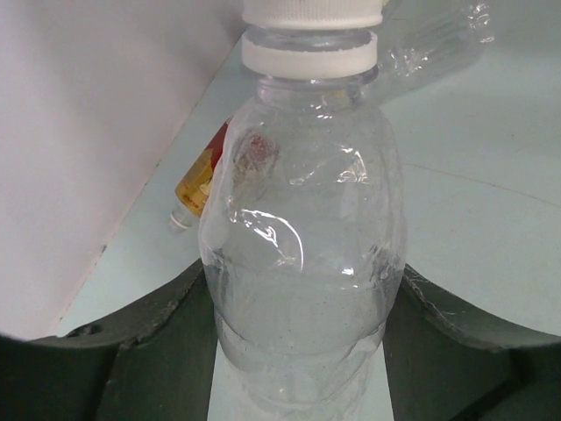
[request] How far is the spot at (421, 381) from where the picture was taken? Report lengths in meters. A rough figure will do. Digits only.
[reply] 0.09
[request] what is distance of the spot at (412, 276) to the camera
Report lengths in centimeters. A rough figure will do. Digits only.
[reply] 11
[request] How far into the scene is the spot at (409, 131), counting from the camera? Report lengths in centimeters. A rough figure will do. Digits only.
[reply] 41
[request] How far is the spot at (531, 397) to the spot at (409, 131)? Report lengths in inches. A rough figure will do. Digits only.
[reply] 15
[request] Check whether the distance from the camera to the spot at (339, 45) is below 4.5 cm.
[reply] no
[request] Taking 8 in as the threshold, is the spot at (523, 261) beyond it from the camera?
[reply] yes
